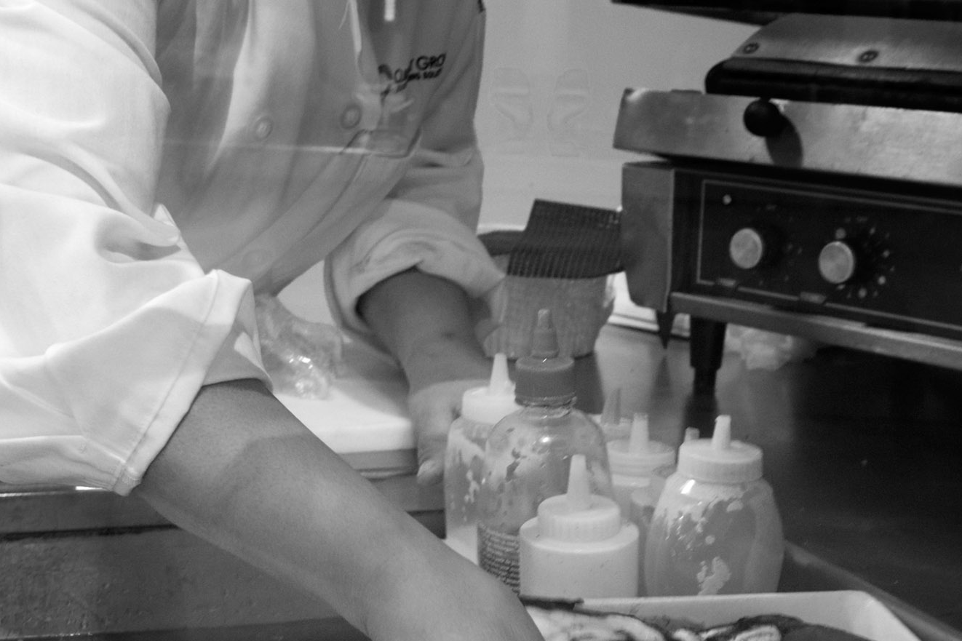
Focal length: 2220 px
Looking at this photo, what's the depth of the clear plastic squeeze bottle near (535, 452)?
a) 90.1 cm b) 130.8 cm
b
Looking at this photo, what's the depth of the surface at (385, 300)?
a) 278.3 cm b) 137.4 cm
b
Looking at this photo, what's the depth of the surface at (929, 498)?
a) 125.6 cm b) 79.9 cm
a
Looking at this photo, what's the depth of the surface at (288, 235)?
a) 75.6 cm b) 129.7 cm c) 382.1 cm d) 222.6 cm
b
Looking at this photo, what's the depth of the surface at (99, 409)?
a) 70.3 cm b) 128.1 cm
b
